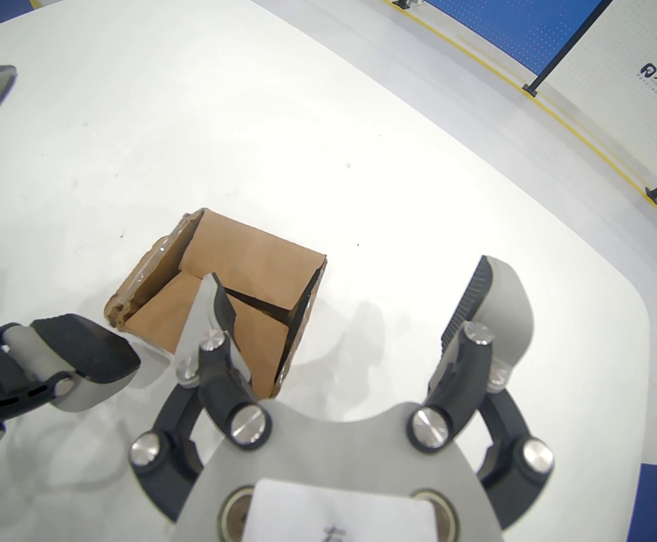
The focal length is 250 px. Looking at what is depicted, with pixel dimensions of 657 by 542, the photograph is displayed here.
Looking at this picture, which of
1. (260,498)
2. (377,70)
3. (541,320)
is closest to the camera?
(260,498)

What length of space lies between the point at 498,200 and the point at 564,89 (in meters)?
2.752

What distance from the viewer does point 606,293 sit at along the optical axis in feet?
1.046

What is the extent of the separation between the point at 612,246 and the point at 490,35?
2.022m

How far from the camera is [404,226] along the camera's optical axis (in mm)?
276

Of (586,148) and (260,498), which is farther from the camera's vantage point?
(586,148)

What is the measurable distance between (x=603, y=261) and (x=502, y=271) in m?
0.422

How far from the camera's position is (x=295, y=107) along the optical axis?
12.30 inches

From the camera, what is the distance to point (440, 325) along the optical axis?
0.237 m

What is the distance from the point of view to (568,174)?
1.766 metres

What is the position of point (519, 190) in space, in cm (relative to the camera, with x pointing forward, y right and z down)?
(35.8, 26.9, -10.1)

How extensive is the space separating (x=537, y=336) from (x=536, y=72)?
2858 millimetres

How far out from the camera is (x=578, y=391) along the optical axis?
24.4cm

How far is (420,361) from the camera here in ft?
0.711

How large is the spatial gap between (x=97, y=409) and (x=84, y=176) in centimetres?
19.8

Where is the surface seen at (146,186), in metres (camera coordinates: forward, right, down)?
(0.217, -0.176, -0.068)

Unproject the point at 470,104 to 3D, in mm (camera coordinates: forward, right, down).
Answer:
(1814, 1000, -1159)

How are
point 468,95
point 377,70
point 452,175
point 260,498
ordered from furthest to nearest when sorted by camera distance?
1. point 468,95
2. point 377,70
3. point 452,175
4. point 260,498

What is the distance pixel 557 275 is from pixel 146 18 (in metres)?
0.674

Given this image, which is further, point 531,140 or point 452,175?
point 531,140

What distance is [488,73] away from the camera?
213.7cm

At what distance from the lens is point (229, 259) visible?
0.426 ft

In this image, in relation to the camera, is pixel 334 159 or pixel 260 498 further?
pixel 334 159
